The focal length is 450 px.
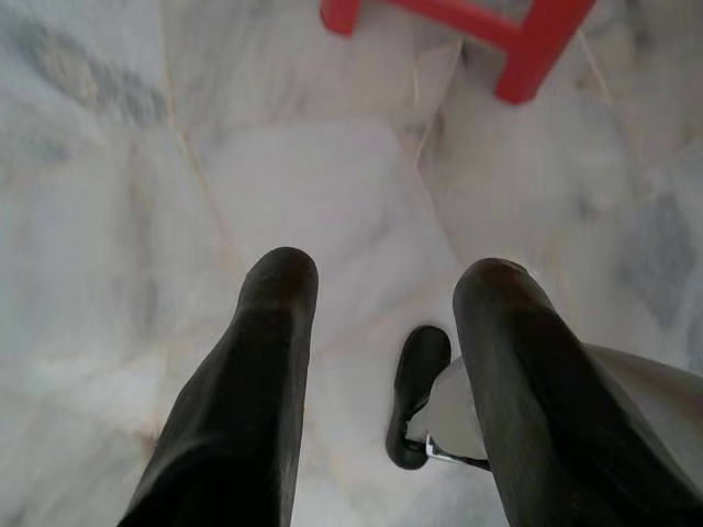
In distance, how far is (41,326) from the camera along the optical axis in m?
0.653

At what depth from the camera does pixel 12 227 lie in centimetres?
66.0

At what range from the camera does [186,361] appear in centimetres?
64.9

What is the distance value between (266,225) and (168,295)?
0.177 m

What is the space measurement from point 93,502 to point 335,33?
777 mm

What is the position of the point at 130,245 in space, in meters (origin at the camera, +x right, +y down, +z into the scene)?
(-0.331, -0.028, 0.657)

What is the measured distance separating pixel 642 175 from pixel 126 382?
830 mm

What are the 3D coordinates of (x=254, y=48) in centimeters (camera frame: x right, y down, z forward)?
(-15.1, -32.7, 67.2)

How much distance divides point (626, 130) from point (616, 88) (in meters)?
0.067

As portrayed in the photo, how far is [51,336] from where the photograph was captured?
2.138 ft

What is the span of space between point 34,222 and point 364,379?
542mm

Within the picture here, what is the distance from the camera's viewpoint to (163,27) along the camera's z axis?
674mm

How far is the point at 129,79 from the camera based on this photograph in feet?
2.196

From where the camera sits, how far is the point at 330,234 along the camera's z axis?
658 millimetres

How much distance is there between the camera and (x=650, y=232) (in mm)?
667

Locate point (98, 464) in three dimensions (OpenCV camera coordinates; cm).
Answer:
(-37.0, 29.1, 64.3)

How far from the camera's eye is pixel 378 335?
25.65 inches

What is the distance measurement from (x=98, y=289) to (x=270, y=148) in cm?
32.8
